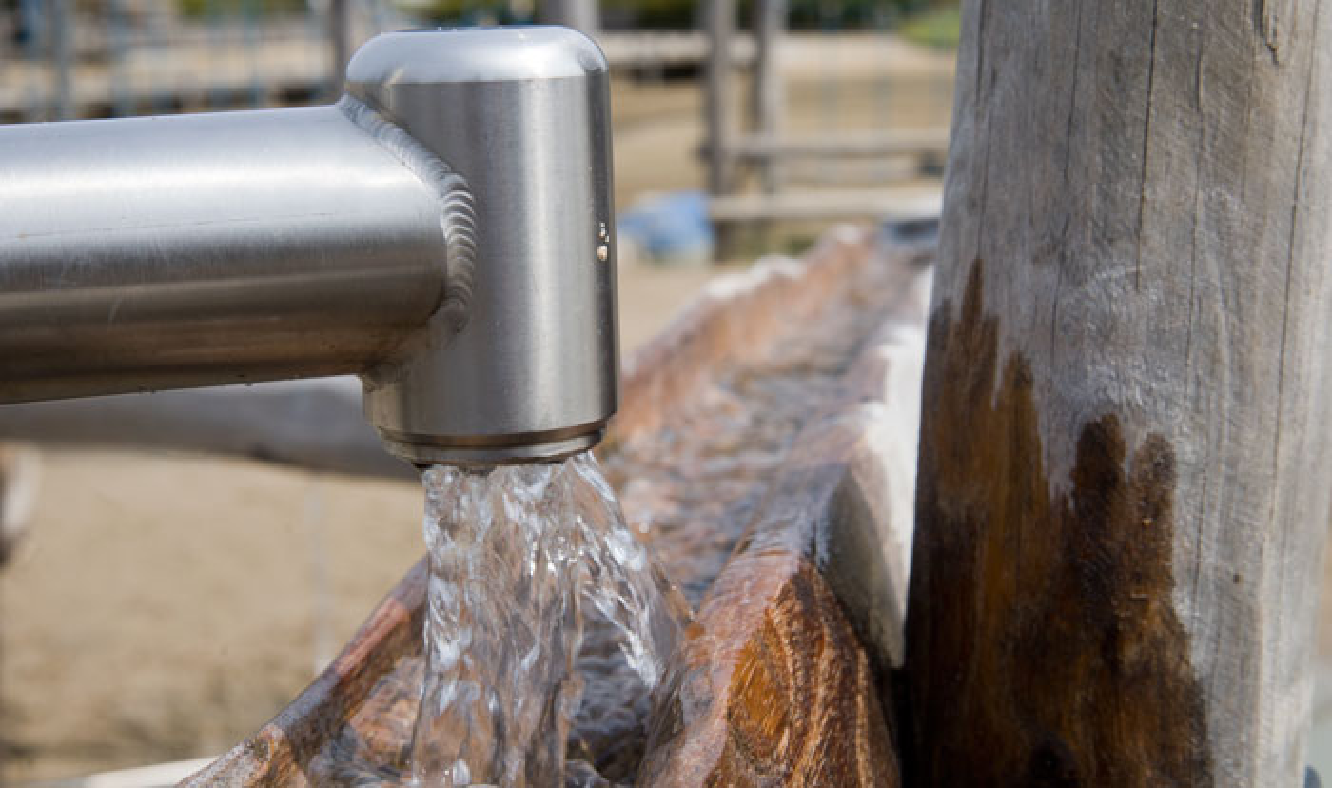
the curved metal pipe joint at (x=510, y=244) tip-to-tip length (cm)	11.0
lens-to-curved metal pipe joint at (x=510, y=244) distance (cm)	55.1
